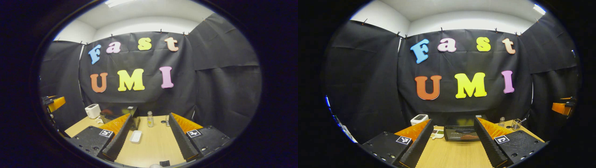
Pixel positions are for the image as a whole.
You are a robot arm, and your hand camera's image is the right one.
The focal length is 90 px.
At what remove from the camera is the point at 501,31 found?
807mm

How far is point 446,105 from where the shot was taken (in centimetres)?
85.4

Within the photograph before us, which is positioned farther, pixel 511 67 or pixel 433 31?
pixel 433 31

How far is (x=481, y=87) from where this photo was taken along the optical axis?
2.733 feet

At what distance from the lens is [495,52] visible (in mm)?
821

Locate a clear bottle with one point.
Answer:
(501, 121)

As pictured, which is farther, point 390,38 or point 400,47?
point 400,47

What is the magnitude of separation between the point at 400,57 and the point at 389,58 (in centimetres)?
16.8

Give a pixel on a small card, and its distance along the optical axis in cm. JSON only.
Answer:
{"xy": [437, 133], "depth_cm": 62.5}

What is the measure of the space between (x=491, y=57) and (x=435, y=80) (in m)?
0.69

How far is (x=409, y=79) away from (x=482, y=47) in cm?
93.0

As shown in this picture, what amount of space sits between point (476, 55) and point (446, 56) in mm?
333

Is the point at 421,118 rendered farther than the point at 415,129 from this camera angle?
Yes

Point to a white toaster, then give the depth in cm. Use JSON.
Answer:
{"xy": [419, 118], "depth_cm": 67.3}

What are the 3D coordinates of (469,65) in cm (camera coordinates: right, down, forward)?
(24.2, -22.1, 86.9)

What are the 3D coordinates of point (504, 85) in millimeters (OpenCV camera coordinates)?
(628, 22, 783)

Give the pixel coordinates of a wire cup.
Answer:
[517, 124]

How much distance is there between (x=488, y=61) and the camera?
83.1 centimetres

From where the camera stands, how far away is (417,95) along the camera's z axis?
0.89 metres

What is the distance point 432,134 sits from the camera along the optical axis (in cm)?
61.7

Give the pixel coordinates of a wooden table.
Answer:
(455,159)

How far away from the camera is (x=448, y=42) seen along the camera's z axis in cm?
91.2

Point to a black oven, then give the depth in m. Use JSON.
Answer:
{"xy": [460, 133], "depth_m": 0.478}
